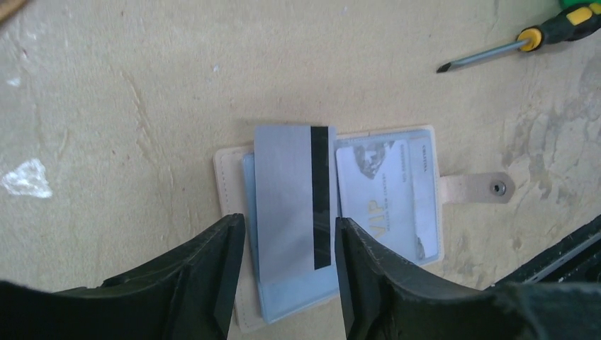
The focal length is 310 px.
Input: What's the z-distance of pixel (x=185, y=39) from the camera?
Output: Maybe 154 millimeters.
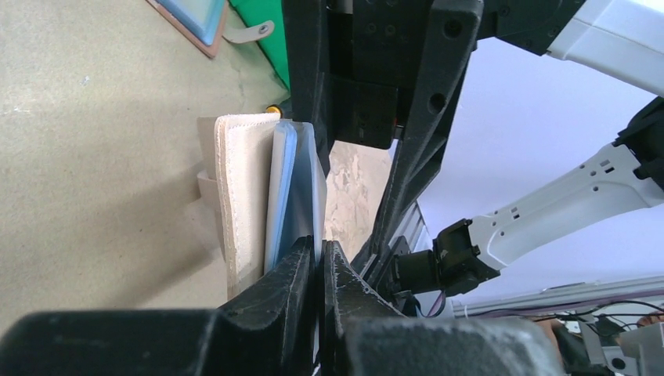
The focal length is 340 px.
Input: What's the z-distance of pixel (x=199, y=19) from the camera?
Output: Maybe 291 millimeters.
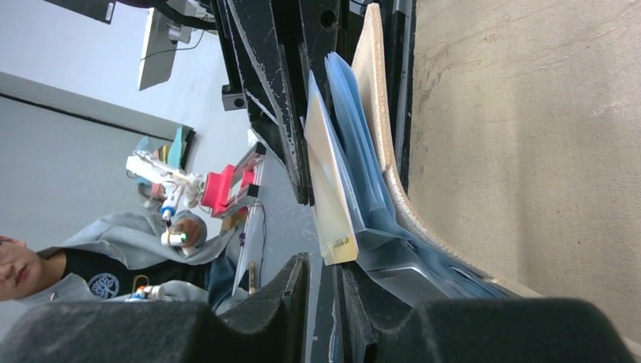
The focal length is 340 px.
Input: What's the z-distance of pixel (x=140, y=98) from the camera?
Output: Maybe 2644 millimeters.
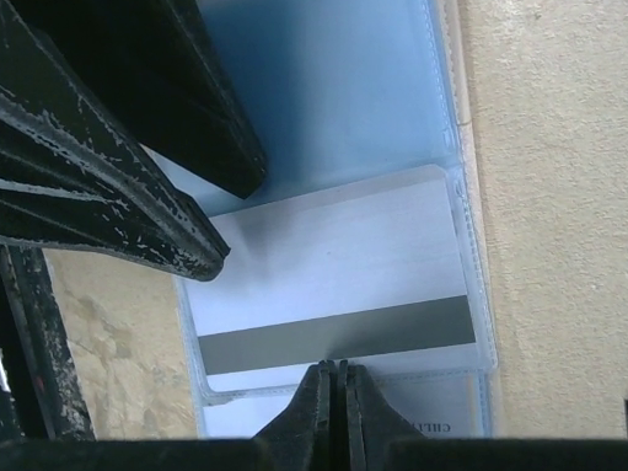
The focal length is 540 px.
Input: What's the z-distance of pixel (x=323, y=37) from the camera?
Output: Maybe 151 millimeters.
